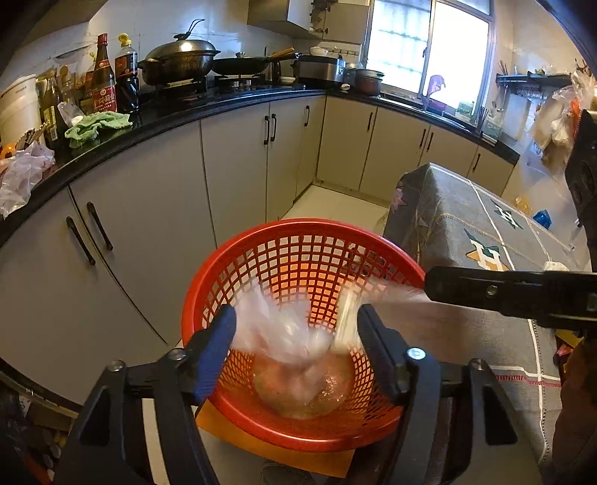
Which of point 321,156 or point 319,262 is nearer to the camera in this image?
point 319,262

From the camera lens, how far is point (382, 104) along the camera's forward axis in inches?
47.23

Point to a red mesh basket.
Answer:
(299, 239)

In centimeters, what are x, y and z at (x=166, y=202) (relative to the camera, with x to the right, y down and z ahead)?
(-34.5, -12.2, 52.8)

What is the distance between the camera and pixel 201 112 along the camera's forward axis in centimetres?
50.5

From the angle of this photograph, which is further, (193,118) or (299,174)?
(299,174)

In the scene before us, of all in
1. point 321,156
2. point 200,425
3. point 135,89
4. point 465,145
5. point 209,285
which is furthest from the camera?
point 321,156

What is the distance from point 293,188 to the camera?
1.409m

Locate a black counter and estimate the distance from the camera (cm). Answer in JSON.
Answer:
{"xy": [209, 108], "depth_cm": 52.2}

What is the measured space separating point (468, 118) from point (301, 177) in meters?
1.577

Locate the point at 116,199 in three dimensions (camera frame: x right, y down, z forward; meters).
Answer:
(-0.392, -0.105, 0.375)

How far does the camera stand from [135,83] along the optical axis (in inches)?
16.23

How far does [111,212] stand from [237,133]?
0.492 metres

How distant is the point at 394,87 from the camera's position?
1499 millimetres

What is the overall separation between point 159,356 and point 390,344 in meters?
0.866

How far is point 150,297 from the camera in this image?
1.862 feet

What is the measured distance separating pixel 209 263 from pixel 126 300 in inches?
19.64

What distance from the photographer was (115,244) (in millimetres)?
406

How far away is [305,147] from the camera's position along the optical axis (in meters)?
1.327

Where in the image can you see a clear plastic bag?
(284, 332)

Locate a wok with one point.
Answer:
[179,60]
